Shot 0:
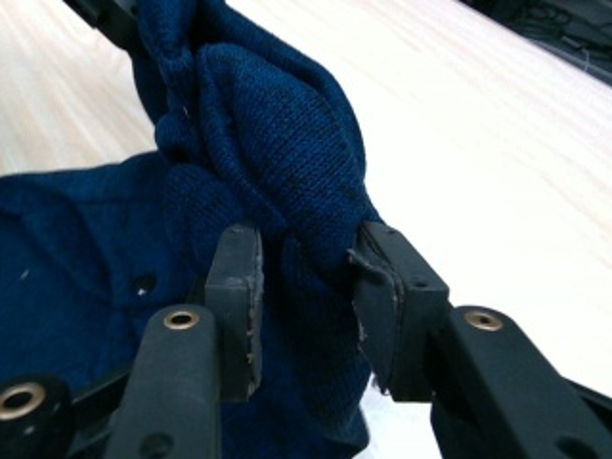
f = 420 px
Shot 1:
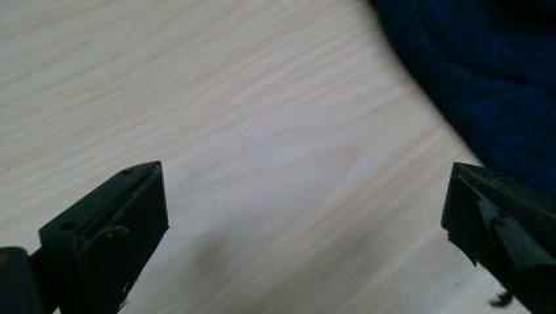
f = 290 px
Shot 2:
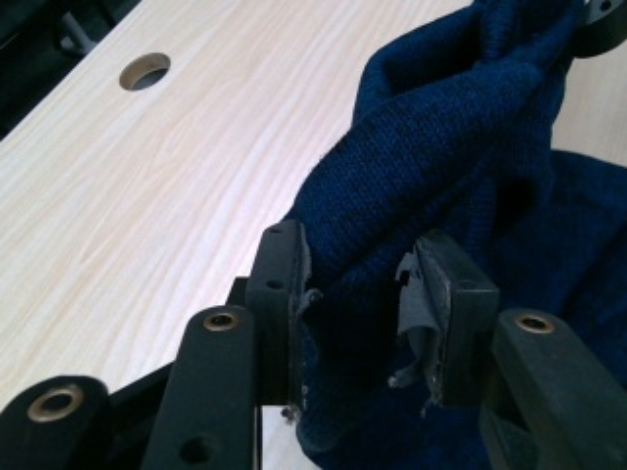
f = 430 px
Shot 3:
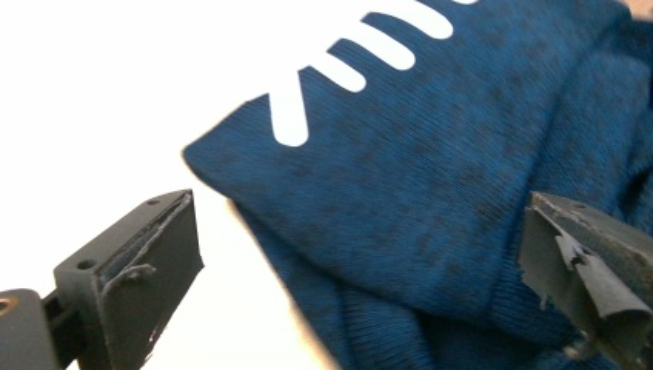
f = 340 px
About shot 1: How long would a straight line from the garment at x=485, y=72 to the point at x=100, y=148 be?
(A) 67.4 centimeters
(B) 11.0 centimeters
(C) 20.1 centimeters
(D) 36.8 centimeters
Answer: C
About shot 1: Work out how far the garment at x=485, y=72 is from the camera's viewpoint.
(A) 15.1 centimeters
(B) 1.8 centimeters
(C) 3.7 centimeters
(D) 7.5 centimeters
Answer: A
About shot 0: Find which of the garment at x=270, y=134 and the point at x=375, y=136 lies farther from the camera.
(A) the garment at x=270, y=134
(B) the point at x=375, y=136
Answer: B
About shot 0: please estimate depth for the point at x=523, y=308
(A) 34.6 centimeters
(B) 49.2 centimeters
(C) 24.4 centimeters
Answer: C
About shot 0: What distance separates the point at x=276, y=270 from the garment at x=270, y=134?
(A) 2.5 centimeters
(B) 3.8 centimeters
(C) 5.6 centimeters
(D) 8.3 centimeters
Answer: B
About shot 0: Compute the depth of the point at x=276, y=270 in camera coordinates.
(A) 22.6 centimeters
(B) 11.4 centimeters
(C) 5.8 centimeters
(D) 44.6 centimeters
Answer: B
